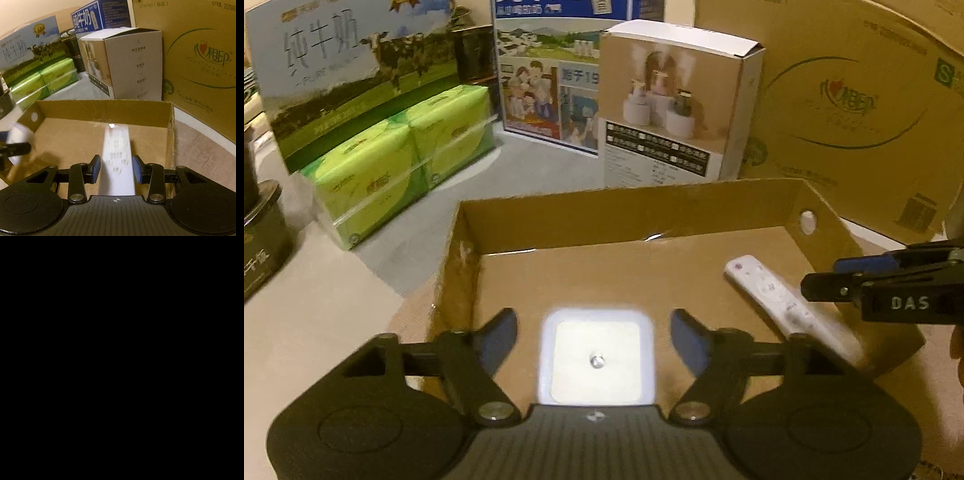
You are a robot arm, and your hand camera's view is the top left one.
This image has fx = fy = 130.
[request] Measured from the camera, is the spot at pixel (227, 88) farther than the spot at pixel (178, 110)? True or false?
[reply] False.
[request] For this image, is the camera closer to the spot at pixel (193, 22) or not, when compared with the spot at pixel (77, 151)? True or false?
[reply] True.
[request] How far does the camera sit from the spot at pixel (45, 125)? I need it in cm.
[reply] 32.4cm.
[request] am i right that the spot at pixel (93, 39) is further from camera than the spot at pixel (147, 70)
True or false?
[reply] False.
